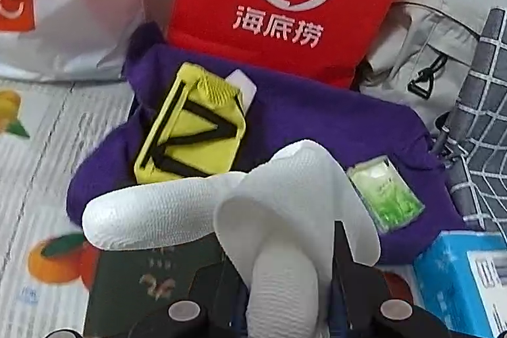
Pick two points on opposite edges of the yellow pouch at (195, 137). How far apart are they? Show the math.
True span ≈ 7.1 cm
Endpoints: (156, 119), (234, 156)
Span in pixels = √((234 - 156)² + (156 - 119)²) = 86 px
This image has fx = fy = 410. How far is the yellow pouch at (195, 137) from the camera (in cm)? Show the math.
Distance from the camera = focal length × true span / span in pixels = 410 × 7.1 / 86 = 33.8 cm
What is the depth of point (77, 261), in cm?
26.1
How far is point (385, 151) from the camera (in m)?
0.47
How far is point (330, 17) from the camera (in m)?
0.42
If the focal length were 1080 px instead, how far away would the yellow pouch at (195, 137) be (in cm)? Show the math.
Distance from the camera = focal length × true span / span in pixels = 1080 × 7.1 / 86 = 89.2 cm
